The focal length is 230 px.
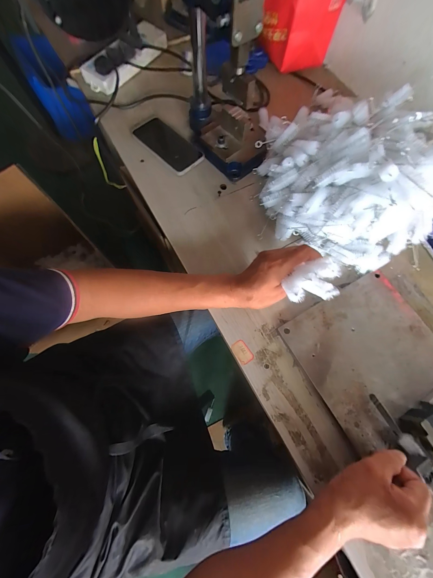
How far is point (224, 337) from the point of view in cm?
37.5

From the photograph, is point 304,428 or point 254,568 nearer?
point 254,568

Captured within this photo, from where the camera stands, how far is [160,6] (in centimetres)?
66.9

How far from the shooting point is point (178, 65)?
55.2 centimetres

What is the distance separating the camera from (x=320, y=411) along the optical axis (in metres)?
0.336

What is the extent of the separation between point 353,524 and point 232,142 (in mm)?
616

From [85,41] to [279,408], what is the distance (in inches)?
37.25

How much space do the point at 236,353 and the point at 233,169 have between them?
370 millimetres

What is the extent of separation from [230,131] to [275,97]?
8.87 inches

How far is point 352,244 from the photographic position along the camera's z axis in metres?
0.409

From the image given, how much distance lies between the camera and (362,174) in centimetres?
34.5

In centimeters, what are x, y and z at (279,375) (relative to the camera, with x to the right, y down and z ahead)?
(10.1, 13.9, 35.5)

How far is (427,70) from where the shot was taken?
1.524ft

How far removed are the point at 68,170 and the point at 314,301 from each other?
4.857 feet

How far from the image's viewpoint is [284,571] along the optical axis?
234 millimetres

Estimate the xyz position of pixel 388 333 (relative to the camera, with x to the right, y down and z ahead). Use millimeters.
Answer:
(290, 75, 373)

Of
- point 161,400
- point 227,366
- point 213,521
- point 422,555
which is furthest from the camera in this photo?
point 227,366

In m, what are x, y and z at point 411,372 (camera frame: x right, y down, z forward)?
(0.309, 0.132, 0.348)

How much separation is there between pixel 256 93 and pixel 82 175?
3.797 ft

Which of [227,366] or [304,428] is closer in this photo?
[304,428]

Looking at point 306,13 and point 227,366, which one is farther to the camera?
point 227,366

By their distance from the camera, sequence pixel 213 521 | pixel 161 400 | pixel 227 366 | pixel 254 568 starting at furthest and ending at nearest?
1. pixel 227 366
2. pixel 161 400
3. pixel 213 521
4. pixel 254 568

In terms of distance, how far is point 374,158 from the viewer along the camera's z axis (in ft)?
1.095
